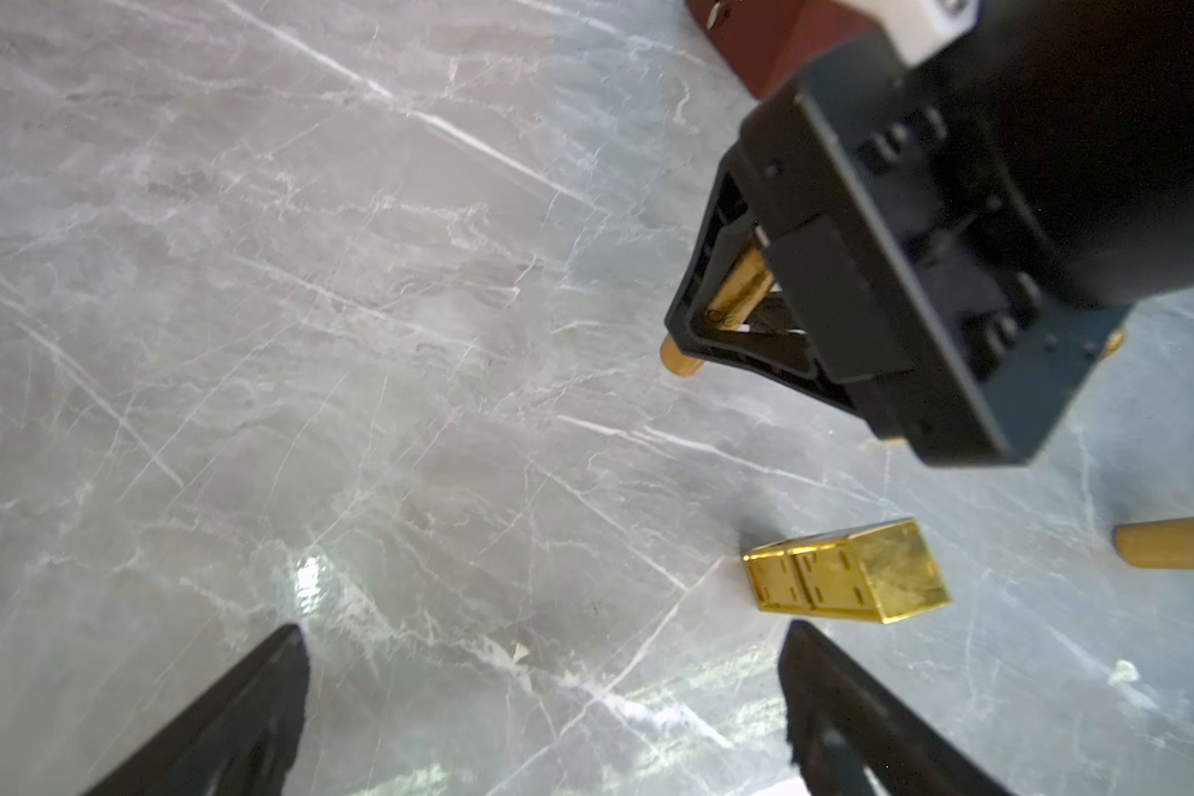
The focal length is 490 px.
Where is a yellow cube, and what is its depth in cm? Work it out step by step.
Location: (863, 575)
Opposite edges: (838, 532), (854, 618)
Apparent size = √((854 − 838)² + (618 − 532)²) = 87 px
Real size ≈ 2.6 cm
Depth = focal length × real size / apparent size = 490 × 2.6 / 87 = 14.6 cm
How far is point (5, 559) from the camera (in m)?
0.193
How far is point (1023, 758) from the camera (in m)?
0.188
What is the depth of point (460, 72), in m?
0.303
